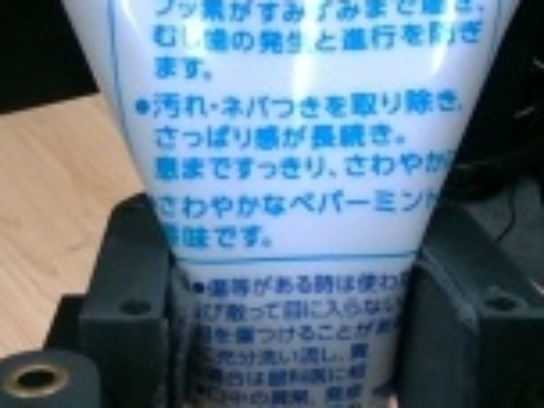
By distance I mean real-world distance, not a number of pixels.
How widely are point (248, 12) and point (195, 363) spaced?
3.9 cm

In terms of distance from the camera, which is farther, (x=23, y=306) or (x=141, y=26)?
(x=23, y=306)

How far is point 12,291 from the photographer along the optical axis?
0.412 m

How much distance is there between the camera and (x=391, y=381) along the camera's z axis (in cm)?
9.5

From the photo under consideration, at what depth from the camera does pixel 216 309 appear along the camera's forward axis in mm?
85

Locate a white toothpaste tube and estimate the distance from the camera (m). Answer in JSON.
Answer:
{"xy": [295, 34], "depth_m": 0.077}

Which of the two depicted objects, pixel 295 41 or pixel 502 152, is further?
pixel 502 152

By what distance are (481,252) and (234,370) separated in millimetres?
30

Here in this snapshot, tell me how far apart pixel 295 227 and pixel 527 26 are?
1.748m

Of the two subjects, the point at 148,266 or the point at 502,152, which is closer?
the point at 148,266

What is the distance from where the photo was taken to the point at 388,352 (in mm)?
91

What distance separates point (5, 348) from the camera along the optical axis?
380 millimetres

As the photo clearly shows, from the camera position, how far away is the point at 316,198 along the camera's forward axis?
8.2 cm

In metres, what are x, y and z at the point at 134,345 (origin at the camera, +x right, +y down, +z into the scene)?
(-0.013, 0.013, 0.072)

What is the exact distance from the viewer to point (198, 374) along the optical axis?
8.8 cm

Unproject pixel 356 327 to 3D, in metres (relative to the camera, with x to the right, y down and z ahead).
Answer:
(0.009, 0.014, 0.087)

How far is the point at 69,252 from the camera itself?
0.446 metres
